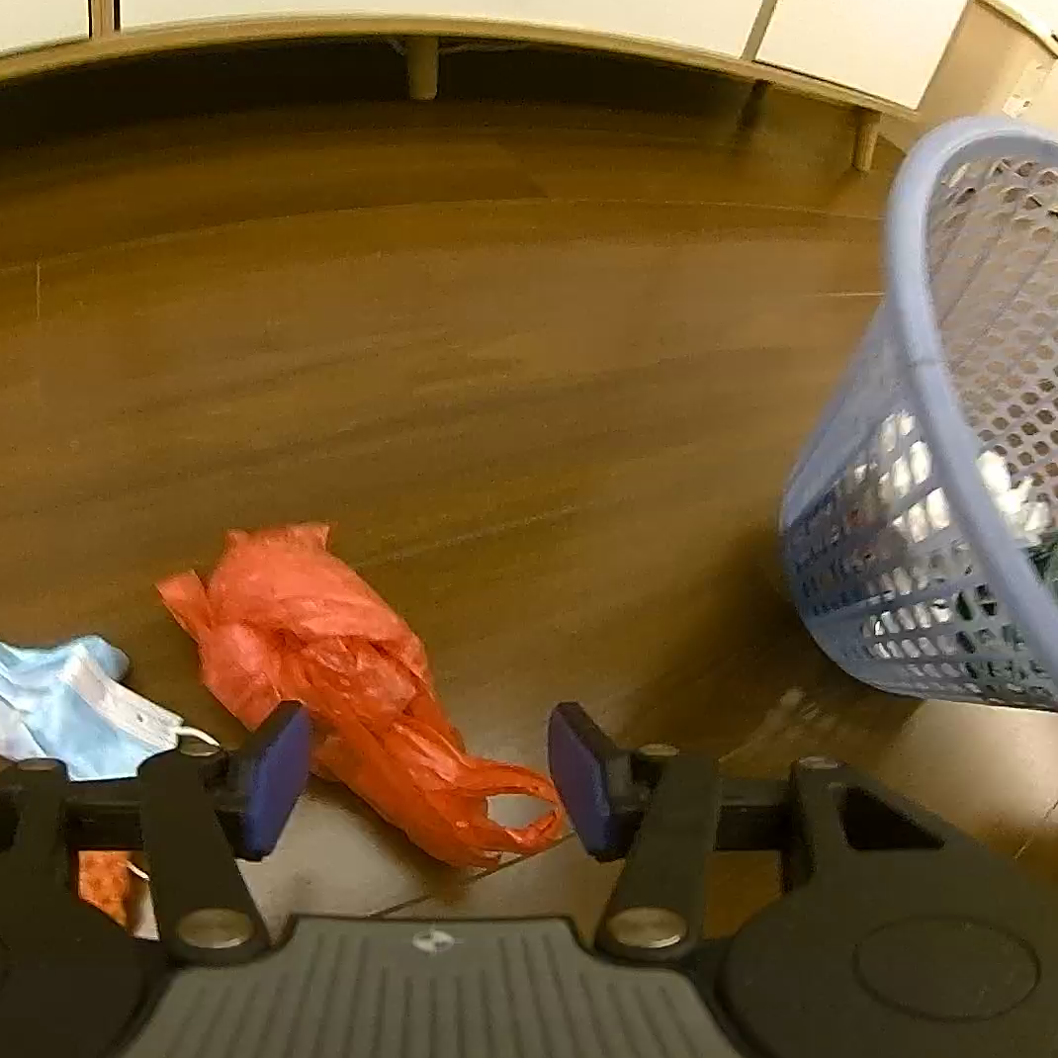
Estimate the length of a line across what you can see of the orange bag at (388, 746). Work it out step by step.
True size ≈ 14.1 cm
Edge pixels: (222, 555), (492, 865)
Size in pixels = √((492 − 222)² + (865 − 555)²) = 411 px
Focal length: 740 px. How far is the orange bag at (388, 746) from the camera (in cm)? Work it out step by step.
Distance = focal length × true size ÷ size in pixels = 740 × 14.1 ÷ 411 = 25.4 cm
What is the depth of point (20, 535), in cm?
30.6
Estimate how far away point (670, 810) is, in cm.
8.3
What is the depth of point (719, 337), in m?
0.477
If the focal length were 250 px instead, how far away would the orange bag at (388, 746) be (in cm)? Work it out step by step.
Distance = focal length × true size ÷ size in pixels = 250 × 14.1 ÷ 411 = 8.6 cm
